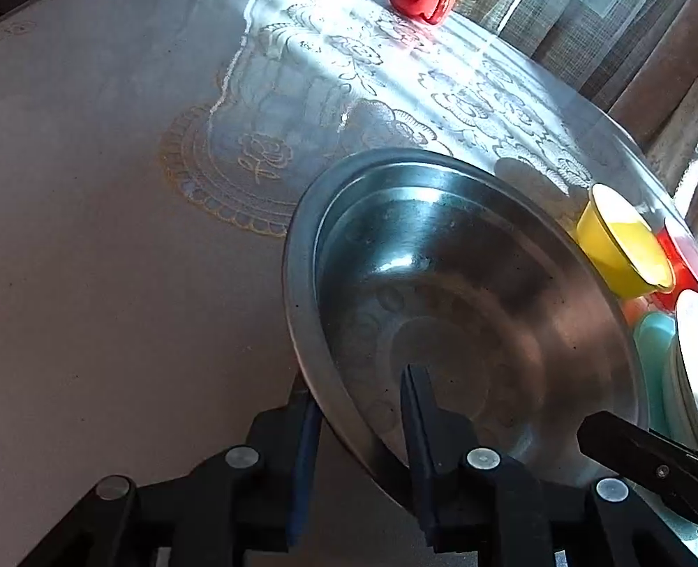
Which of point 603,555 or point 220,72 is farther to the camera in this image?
point 220,72

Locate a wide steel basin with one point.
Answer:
(469,306)

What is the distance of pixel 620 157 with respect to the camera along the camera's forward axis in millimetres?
622

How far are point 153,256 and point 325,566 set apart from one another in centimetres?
13.7

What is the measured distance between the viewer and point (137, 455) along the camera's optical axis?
12.2cm

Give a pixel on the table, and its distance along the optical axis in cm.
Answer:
(15, 229), 14.1 cm

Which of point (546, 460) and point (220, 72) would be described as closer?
point (546, 460)

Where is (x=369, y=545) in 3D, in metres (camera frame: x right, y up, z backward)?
(0.007, -0.096, -0.136)

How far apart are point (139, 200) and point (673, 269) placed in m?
0.444

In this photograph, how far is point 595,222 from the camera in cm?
30.1

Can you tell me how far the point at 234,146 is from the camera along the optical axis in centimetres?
22.3

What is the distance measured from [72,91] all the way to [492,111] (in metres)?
0.410

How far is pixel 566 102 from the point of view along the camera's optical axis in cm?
65.7

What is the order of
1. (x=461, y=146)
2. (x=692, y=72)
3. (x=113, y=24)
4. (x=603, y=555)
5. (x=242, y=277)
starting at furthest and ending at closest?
(x=692, y=72), (x=461, y=146), (x=113, y=24), (x=242, y=277), (x=603, y=555)

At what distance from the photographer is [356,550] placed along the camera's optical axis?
0.133m

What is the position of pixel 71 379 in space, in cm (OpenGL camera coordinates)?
(-9.7, -3.4, -12.4)

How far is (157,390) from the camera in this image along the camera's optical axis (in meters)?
0.137

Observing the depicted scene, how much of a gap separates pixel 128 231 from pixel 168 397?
7.6 centimetres

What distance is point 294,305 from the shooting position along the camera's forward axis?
0.379 feet
